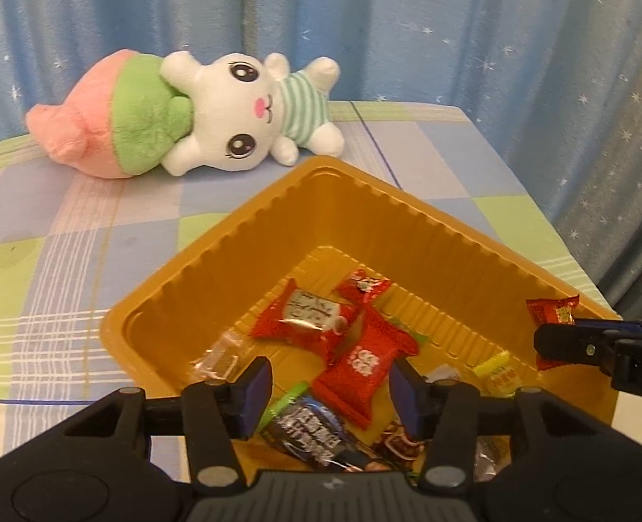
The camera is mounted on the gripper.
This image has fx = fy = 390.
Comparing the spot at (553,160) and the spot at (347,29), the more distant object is the spot at (553,160).
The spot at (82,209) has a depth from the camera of 35 cm.
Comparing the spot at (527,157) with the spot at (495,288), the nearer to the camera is the spot at (495,288).
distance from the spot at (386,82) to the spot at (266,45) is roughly 19 cm
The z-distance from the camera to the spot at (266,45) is 50 cm.
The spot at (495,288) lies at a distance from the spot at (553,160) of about 62 cm.
